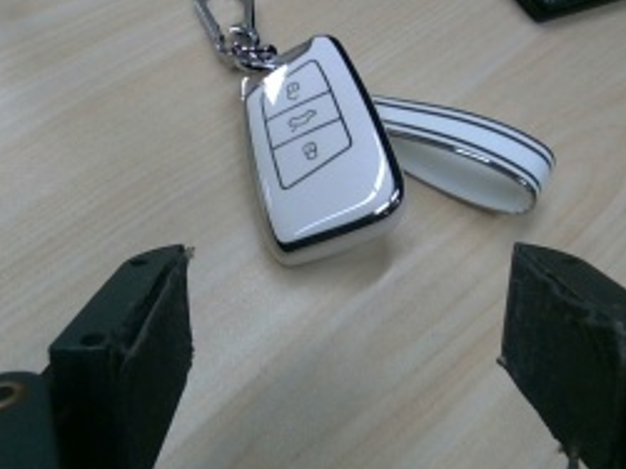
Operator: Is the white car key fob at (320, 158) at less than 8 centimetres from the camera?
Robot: No.
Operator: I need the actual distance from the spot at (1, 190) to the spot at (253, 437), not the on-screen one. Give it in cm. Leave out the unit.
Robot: 10.4
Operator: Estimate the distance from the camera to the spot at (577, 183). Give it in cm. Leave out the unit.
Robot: 18.0
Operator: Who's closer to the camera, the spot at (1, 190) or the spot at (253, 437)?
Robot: spot at (253, 437)
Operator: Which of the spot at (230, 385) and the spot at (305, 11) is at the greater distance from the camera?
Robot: spot at (305, 11)
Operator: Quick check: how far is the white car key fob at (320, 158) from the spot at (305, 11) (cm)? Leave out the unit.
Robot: 9.2
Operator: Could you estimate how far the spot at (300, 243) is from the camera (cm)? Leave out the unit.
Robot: 14.3
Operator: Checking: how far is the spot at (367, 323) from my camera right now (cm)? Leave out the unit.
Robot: 14.8
